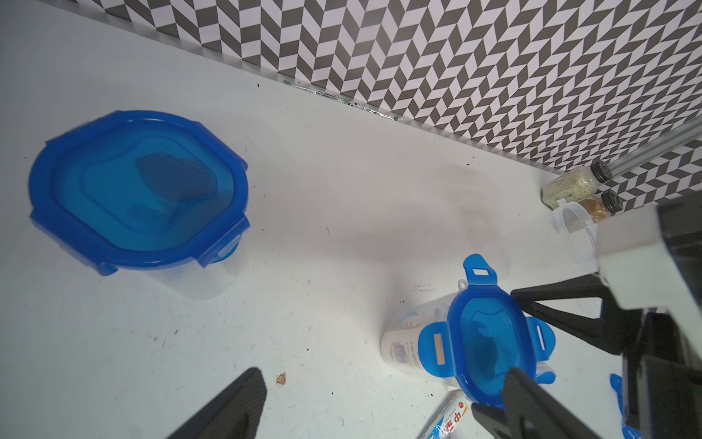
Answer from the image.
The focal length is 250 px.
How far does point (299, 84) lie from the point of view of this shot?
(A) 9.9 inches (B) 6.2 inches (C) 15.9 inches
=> C
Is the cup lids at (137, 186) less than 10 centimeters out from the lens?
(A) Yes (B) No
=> B
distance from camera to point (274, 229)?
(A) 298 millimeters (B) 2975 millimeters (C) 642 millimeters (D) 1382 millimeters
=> A
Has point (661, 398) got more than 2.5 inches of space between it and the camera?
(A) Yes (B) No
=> A
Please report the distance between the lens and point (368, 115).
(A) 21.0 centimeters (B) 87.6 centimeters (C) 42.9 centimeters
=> C
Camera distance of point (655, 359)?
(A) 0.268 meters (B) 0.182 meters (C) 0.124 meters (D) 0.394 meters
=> C
